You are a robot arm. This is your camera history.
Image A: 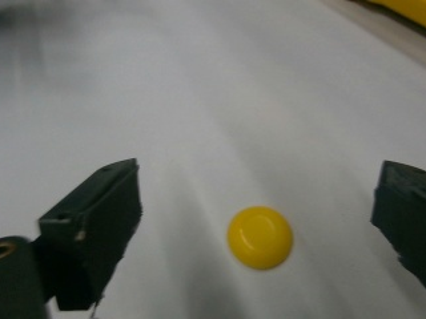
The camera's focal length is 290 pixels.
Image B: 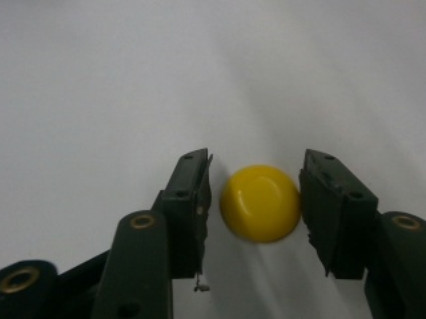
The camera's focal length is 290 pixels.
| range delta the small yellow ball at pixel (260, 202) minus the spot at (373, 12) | -60 mm |
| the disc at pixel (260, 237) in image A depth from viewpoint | 125 mm |
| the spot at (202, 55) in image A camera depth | 219 mm |
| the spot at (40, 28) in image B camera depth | 152 mm |
